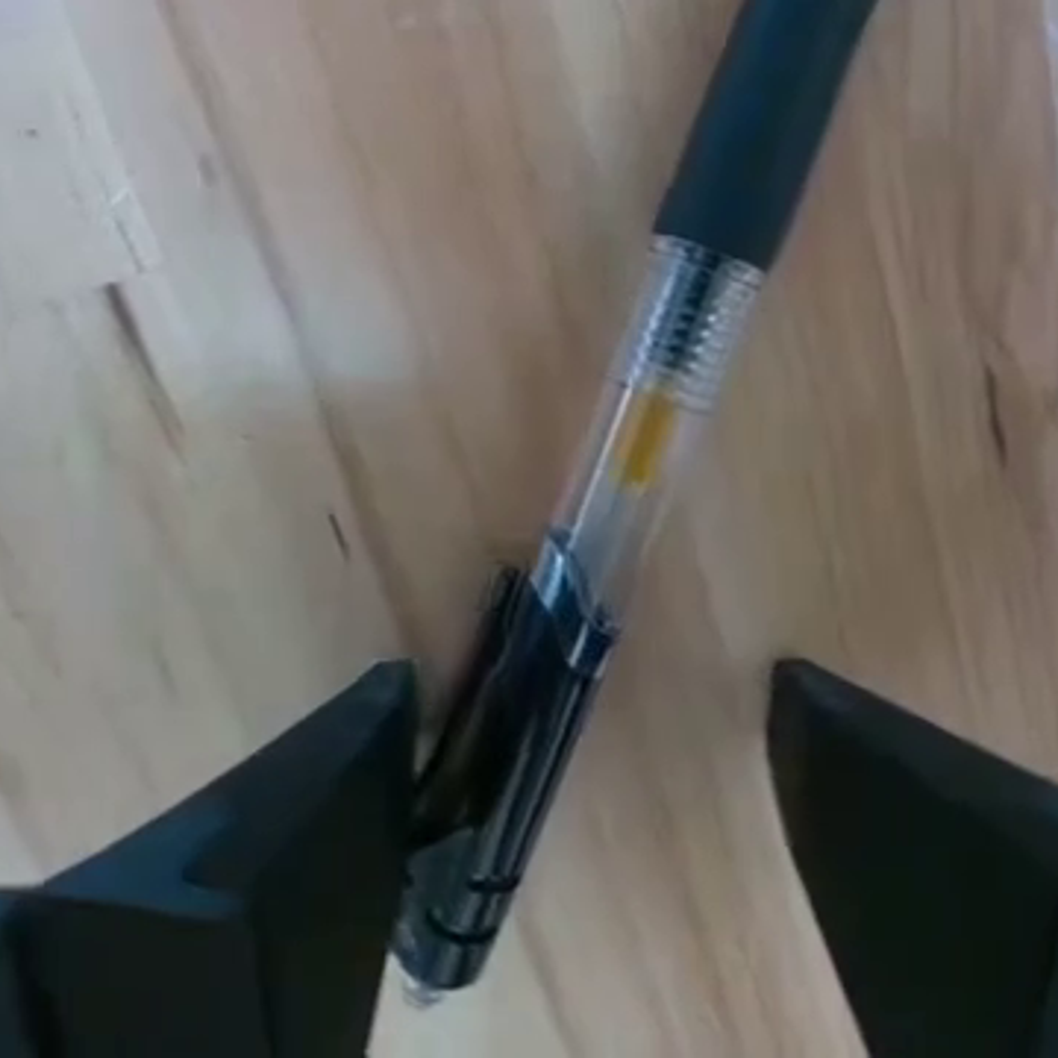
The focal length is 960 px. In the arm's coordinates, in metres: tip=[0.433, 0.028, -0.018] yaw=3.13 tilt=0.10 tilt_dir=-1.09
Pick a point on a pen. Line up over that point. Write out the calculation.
Pen: at (553, 615)
Where the gripper would land: (588, 705)
Gap right in the image ≈ -0.004 m
Gap up in the image ≈ 0.018 m
Image right, in the arm's axes = (cos(yaw), sin(yaw)) = (cos(3.13), sin(3.13)) = (-1.000, 0.012)
Image up, in the arm's axes = (-sin(yaw), cos(yaw)) = (-0.012, -1.000)
Move = gap right × image right + gap up × image up = -0.004 × (-1.000, 0.012) + 0.018 × (-0.012, -1.000) = (0.004, -0.018) m
Goal = tip + move = (0.433, 0.028) + (0.004, -0.018) = (0.437, 0.010) m
Distance to move = √(0.004² + (-0.018)²) = 0.018 m
Lined up before moving (within 0.02 m)? 0.018 < 0.02, so yes
